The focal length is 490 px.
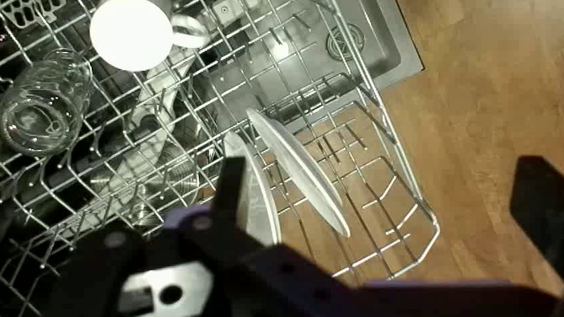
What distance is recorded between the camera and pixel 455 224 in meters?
1.549

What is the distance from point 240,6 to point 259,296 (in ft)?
1.865

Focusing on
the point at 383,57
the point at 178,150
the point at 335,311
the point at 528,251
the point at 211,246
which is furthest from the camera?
the point at 528,251

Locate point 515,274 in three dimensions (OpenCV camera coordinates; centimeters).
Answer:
(78.2, 38.6, 166.0)

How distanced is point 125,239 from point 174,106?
0.578 meters

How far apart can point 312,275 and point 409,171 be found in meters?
0.494

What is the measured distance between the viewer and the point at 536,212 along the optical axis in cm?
14.6

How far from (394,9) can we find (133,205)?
0.646 metres

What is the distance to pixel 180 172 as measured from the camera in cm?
70.7

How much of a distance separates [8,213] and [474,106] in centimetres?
117.5

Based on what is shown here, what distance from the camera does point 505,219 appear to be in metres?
1.563

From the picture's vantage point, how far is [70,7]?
1.917 ft

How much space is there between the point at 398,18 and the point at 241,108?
50.3 cm

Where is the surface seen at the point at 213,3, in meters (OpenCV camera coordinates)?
(-0.086, -0.195, 0.609)

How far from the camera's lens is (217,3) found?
60.7 cm

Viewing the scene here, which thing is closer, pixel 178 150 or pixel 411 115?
pixel 178 150

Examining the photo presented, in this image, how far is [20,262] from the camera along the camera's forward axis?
26.84 inches

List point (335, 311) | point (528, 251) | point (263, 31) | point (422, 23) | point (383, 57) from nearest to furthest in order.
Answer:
point (335, 311), point (263, 31), point (383, 57), point (422, 23), point (528, 251)

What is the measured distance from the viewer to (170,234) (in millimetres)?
118

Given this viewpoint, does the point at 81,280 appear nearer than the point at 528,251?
Yes

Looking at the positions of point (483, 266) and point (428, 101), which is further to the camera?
point (483, 266)

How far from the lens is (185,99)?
62.6cm

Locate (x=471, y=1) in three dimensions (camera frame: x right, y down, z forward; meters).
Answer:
(0.489, -0.405, 1.238)
